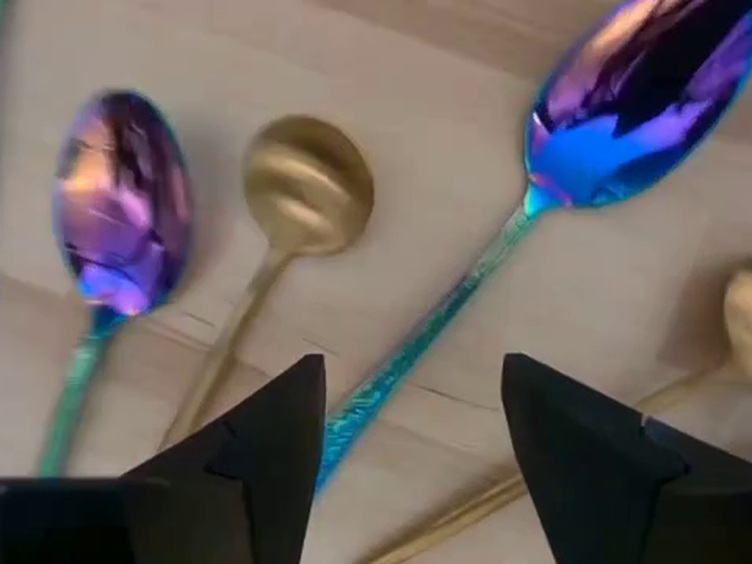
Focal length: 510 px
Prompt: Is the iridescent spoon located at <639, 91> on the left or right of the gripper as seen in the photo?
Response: right

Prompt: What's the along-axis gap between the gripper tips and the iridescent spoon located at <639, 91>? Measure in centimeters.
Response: 3.6

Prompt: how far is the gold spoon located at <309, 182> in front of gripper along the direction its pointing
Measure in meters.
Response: 0.039

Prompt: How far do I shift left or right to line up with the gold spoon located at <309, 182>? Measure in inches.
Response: 1.1 to the left

